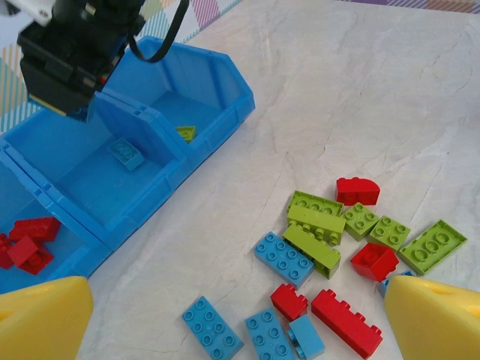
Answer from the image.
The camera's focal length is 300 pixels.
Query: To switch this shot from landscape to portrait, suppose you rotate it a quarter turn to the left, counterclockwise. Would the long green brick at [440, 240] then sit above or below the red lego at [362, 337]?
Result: above
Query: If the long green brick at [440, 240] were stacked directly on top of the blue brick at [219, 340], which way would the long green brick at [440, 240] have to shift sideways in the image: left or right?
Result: left
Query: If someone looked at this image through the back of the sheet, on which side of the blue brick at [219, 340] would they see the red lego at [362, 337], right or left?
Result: left
